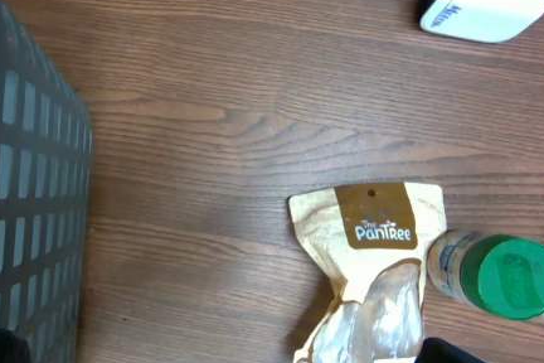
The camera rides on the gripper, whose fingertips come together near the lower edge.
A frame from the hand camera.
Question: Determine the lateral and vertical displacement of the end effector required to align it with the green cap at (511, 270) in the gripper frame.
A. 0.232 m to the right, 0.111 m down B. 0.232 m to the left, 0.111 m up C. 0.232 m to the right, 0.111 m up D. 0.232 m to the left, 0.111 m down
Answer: A

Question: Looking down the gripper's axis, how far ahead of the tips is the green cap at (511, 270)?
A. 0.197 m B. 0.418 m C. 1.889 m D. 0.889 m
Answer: A

